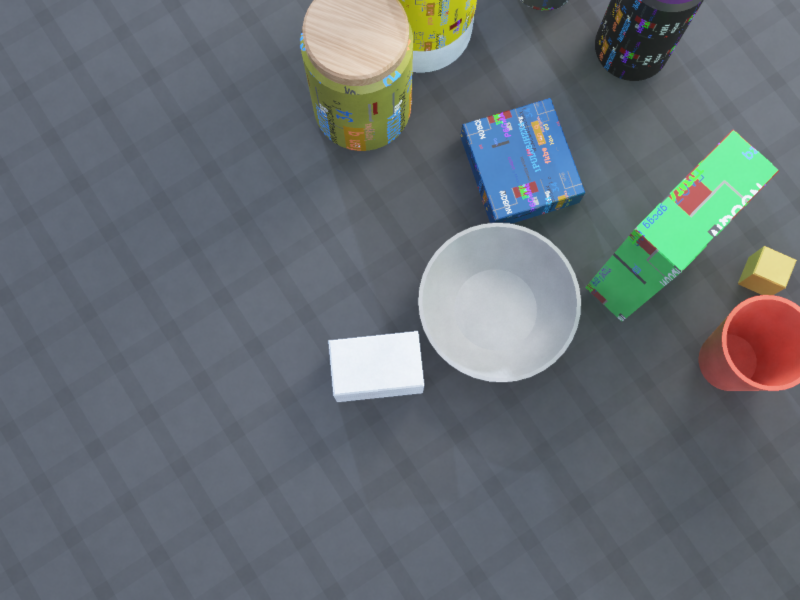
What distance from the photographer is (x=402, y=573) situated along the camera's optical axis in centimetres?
76.7

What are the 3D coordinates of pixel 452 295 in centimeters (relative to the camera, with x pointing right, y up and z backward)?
(4.1, 0.4, -80.4)

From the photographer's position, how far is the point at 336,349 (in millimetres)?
753

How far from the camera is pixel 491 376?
0.76 metres

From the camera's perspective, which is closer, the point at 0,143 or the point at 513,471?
the point at 513,471

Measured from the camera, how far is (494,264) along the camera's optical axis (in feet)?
2.65

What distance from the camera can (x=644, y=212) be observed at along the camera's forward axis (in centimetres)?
82.4

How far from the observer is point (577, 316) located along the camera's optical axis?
2.523 feet

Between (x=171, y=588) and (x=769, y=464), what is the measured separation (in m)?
0.47

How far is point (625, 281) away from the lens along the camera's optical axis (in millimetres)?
728

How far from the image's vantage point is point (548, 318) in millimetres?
795

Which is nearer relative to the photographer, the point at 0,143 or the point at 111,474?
the point at 111,474

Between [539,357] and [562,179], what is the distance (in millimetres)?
142

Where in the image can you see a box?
(682,225)

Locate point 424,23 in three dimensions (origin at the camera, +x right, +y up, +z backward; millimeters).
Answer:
(18, 207, -762)

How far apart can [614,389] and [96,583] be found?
42.2 cm

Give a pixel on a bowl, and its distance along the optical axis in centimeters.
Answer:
(499,302), 80.5 centimeters

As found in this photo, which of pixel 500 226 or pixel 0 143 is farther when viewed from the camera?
pixel 0 143

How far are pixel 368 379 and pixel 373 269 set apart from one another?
0.347 ft
